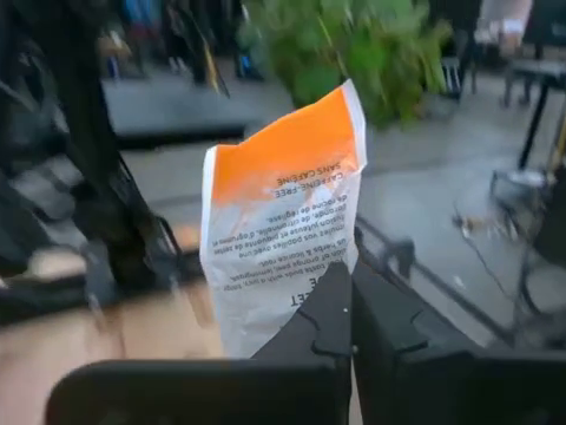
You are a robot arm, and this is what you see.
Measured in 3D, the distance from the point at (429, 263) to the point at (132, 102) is 1.74 m.
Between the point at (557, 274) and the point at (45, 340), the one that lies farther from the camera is the point at (557, 274).
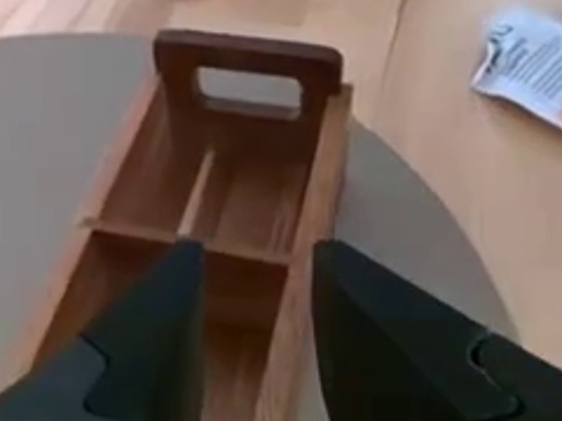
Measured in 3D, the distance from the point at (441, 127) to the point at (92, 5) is 0.19 m.
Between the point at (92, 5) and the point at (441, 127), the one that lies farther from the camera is the point at (92, 5).
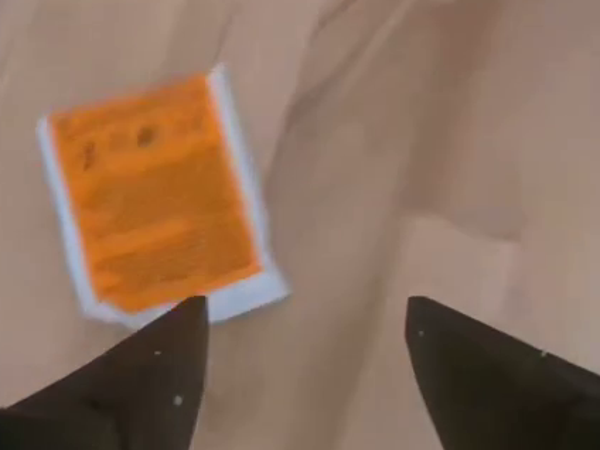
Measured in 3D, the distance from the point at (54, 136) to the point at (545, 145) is 0.17 m.
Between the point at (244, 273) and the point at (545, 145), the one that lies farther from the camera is the point at (545, 145).
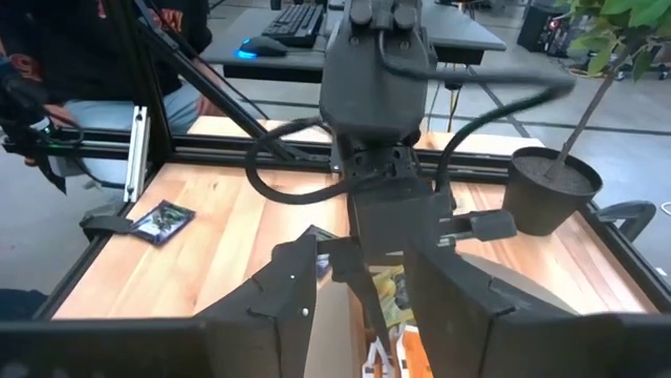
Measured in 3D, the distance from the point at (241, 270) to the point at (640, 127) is 3.64 m.
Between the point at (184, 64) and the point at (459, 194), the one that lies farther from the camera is the point at (459, 194).
